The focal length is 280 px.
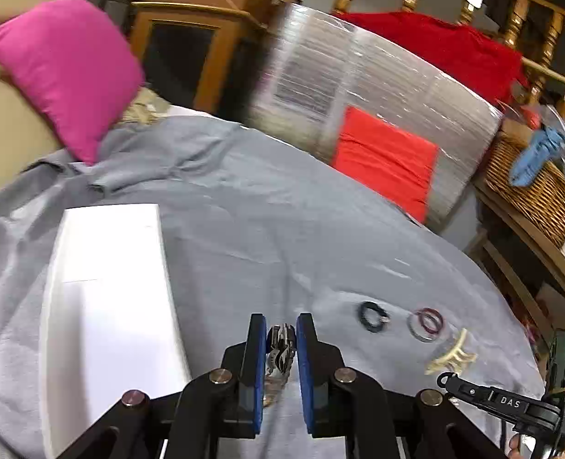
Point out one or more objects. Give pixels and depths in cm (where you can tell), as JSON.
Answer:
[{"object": "magenta cushion", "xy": [61, 71]}, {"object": "grey cloth", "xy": [277, 228], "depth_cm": 53.7}, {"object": "white box", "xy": [111, 283], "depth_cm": 29.4}]

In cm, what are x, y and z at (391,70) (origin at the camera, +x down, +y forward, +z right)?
(-61.5, 89.9, 41.4)

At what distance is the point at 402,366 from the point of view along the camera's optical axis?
34.1 centimetres

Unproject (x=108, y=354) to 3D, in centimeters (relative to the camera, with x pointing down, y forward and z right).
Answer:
(12.4, 22.8, -17.8)

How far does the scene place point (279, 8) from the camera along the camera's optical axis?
0.836m

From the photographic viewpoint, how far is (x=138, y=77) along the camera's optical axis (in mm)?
591

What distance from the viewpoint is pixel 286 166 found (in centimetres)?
70.4

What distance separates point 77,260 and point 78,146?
25.1cm

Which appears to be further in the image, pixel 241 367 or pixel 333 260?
pixel 333 260

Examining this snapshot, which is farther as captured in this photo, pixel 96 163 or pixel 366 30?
pixel 366 30

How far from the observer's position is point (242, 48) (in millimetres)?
867

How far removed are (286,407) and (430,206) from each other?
113.1 centimetres

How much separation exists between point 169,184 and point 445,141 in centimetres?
104.2

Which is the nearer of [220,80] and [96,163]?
[96,163]

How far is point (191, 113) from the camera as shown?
28.29 inches

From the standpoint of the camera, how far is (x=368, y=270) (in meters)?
0.522

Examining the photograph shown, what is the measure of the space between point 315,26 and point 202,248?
0.946m

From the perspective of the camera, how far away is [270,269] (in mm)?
416
